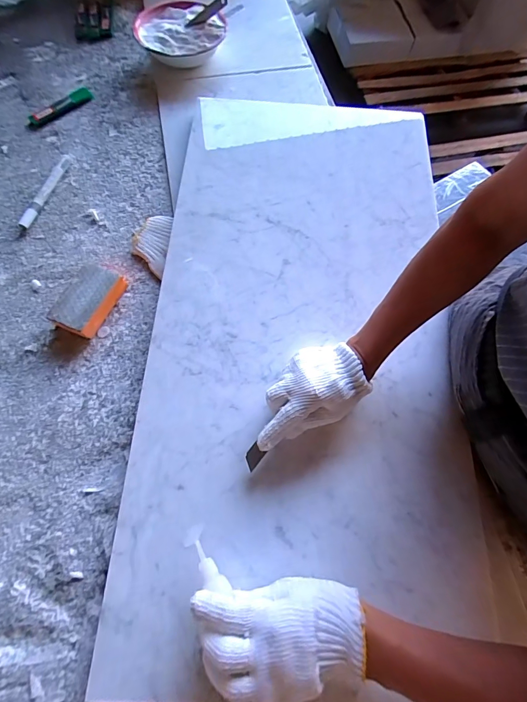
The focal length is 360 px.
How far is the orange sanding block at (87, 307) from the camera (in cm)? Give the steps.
Endpoints: (110, 269), (68, 331)
Actual size ≈ 10.2 cm
Size in the image = √((110 - 68)² + (331 - 269)²) = 75 px
Depth = focal length · actual size / size in the image = 360 · 10.2 / 75 = 49.0 cm
